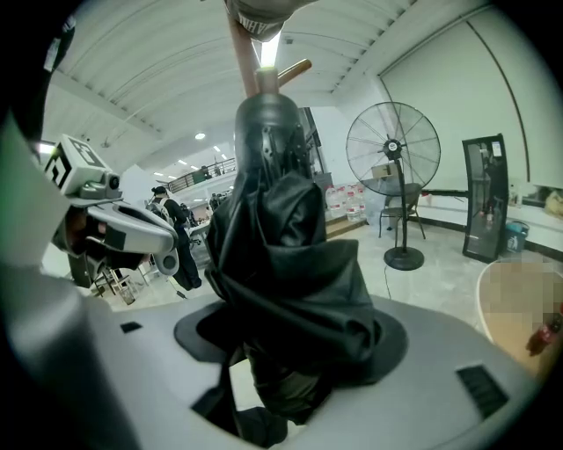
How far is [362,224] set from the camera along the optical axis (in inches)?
86.79

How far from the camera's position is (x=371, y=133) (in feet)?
2.889

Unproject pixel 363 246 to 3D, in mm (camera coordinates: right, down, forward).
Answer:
(991, 282, 1568)

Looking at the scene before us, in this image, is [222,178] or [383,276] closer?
[383,276]

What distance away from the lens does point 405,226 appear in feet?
3.259

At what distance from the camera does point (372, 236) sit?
1.727 metres

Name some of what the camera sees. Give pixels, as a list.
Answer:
- folded black umbrella [281,255]

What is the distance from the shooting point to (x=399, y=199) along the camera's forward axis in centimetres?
150.9

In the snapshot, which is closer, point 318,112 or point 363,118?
point 363,118

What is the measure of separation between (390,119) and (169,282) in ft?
12.632

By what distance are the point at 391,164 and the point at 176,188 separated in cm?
943.0

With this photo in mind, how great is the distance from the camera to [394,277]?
92.2 centimetres

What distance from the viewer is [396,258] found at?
3.499 ft

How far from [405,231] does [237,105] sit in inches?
127.45

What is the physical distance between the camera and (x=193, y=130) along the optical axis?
79.17 inches

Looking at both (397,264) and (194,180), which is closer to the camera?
(397,264)

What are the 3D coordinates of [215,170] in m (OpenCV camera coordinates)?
(-4.176, -3.183, 6.833)

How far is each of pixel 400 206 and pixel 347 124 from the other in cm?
212.7
